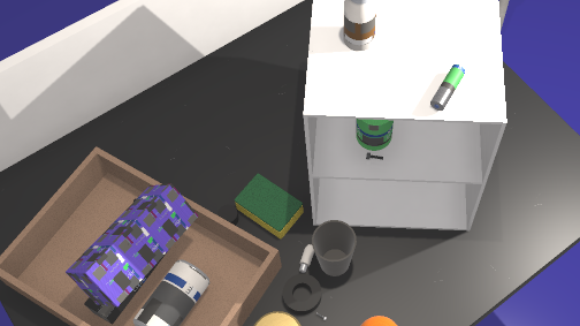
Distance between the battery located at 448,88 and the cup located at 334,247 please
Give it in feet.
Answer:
The straight-line distance between the battery located at 448,88 and the cup located at 334,247 is 1.4 feet.
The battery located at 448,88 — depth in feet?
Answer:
From the viewpoint of this photo, the battery located at 448,88 is 3.5 feet away.
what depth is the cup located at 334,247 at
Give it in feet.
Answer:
From the look of it, the cup located at 334,247 is 4.5 feet from the camera.
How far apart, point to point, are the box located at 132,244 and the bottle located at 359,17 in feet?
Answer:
The distance of the box located at 132,244 from the bottle located at 359,17 is about 1.6 feet.
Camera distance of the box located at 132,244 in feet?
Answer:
The estimated depth of the box located at 132,244 from the camera is 4.1 feet.
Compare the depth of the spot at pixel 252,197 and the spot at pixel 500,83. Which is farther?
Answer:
Given the spot at pixel 252,197 and the spot at pixel 500,83, the farther one from the lens is the spot at pixel 252,197.
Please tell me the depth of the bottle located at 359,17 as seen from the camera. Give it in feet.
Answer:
The camera's distance to the bottle located at 359,17 comes out to 3.4 feet.
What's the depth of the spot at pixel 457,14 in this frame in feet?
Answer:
The depth of the spot at pixel 457,14 is 3.7 feet.
